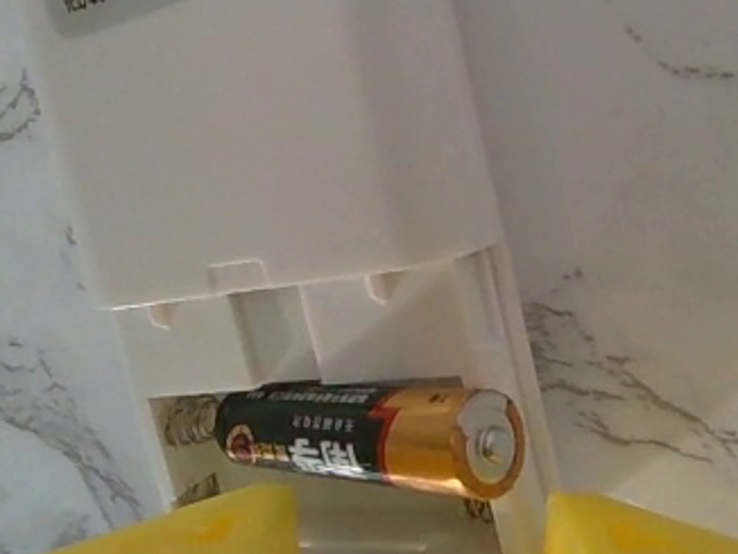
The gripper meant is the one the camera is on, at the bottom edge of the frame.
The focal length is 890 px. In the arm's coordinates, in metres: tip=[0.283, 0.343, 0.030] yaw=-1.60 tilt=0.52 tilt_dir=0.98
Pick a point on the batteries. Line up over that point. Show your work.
Batteries: pixel (372, 435)
Going straight down, the gripper lands at: (456, 493)
Gap right in the image ≈ -0.005 m
Gap up in the image ≈ 0.011 m
Image right, in the arm's axes = (cos(yaw), sin(yaw)) = (cos(-1.60), sin(-1.60)) = (-0.029, -1.000)
Image up, in the arm's axes = (-sin(yaw), cos(yaw)) = (1.000, -0.029)
Move = gap right · image right + gap up · image up = -0.005 · (-0.029, -1.000) + 0.011 · (1.000, -0.029) = (0.011, 0.005) m
New position = tip + move = (0.283, 0.343) + (0.011, 0.005) = (0.294, 0.348) m
Length of the move = √(0.011² + 0.005²) = 0.012 m
Lined up already (within 0.02 m)? 0.012 < 0.02, so yes
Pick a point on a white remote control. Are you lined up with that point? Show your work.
White remote control: pixel (259, 23)
Going straight down, the gripper lands at: (456, 493)
Gap right in the image ≈ -0.018 m
Gap up in the image ≈ 0.053 m
Image right, in the arm's axes = (cos(yaw), sin(yaw)) = (cos(-1.60), sin(-1.60)) = (-0.029, -1.000)
Image up, in the arm's axes = (-sin(yaw), cos(yaw)) = (1.000, -0.029)
Move = gap right · image right + gap up · image up = -0.018 · (-0.029, -1.000) + 0.053 · (1.000, -0.029) = (0.054, 0.016) m
New position = tip + move = (0.283, 0.343) + (0.054, 0.016) = (0.337, 0.359) m
Length of the move = √(0.054² + 0.016²) = 0.056 m
Lined up (within 0.02 m)? 0.056 ≥ 0.02, so no
